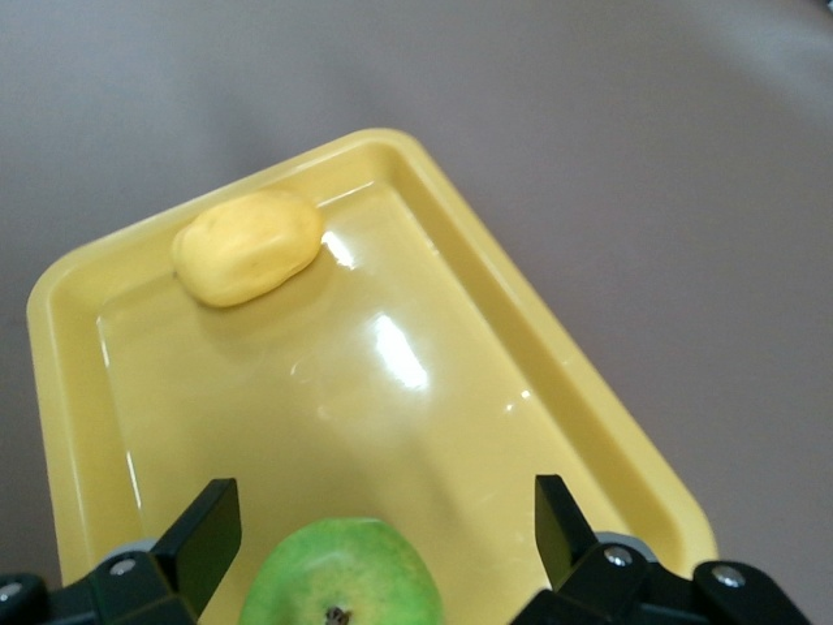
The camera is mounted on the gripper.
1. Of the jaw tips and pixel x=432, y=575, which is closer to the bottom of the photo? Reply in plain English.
Pixel x=432, y=575 is closer to the bottom edge than the jaw tips.
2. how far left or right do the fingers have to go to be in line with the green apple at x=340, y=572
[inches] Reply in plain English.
For the fingers to line up with the green apple at x=340, y=572, the hand should shift 0.7 in to the left.
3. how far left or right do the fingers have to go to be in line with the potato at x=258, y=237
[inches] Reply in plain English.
For the fingers to line up with the potato at x=258, y=237, the hand should shift 3.2 in to the left.
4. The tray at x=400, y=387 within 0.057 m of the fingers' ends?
No
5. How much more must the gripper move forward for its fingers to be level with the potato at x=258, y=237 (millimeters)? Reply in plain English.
To be level with the potato at x=258, y=237, the gripper must still advance 137 mm.
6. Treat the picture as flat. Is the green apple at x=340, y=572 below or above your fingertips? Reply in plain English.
The green apple at x=340, y=572 appears below the fingertips in the picture.
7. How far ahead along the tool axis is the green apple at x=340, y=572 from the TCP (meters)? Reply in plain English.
The axial distance from the jaws to the green apple at x=340, y=572 is 0.015 m.
